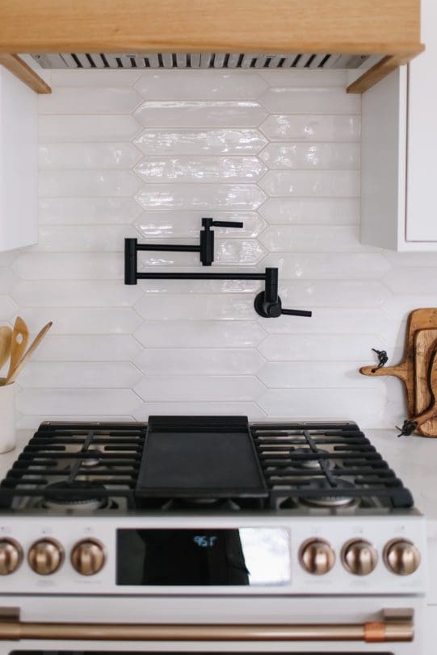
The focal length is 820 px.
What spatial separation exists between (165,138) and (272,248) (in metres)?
0.40

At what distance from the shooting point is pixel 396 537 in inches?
61.8

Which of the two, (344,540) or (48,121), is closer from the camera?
(344,540)

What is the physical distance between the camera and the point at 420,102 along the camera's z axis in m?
1.78

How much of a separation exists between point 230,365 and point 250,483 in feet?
1.89

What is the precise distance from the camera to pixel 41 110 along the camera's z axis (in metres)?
2.11

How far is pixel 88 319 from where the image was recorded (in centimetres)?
218

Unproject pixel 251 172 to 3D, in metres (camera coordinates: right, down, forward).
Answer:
(0.09, -0.41, 2.15)

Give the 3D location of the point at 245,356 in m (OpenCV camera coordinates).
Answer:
(0.07, 0.08, 2.20)

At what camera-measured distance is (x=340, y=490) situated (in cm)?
163

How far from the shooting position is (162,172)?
214 cm

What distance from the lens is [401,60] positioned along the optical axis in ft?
5.72

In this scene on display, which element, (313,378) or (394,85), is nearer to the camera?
(394,85)

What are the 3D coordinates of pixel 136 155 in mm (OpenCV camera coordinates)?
(-213, -450, 2134)

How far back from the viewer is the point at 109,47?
163 centimetres

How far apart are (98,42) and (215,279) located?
2.32 ft

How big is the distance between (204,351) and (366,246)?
0.51 m

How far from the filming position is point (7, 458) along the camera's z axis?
196cm

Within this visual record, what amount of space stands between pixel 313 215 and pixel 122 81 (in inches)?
23.9

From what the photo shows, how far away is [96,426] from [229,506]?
22.4 inches

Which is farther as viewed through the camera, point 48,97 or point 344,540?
point 48,97
